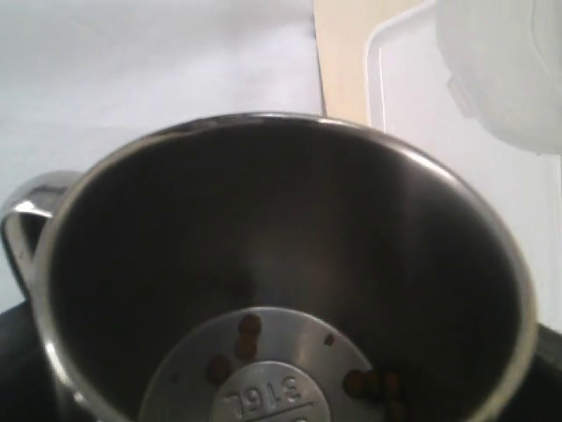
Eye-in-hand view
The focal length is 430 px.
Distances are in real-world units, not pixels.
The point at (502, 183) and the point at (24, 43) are 447 mm apart.
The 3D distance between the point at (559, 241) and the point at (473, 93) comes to 121 mm.
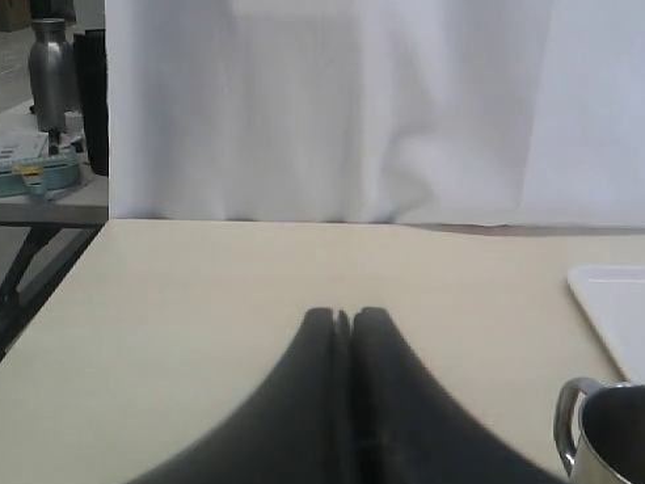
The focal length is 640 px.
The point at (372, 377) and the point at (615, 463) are 294 mm apart.
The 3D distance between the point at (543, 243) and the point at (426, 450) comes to 654 mm.
